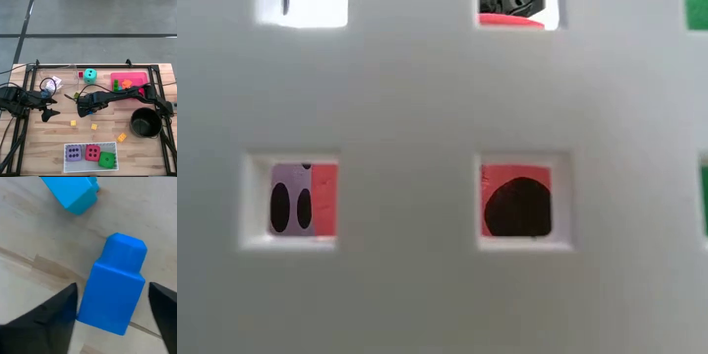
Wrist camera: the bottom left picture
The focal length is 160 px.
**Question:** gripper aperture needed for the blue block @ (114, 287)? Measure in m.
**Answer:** 0.030 metres

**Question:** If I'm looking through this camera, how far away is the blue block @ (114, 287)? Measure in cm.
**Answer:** 8.8 centimetres

